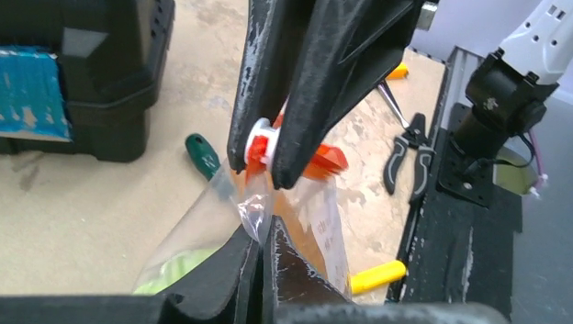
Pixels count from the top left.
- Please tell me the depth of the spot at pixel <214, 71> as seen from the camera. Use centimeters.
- 57.6 centimeters.
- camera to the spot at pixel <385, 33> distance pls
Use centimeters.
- Approximately 14.1 centimeters.
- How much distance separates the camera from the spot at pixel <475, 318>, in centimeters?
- The spot at pixel <475, 318> sits about 3.2 centimeters away.
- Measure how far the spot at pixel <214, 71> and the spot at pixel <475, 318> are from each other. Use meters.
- I'd say 0.575 meters.
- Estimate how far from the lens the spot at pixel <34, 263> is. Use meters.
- Approximately 0.346 meters.
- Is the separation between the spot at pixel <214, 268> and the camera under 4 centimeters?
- No
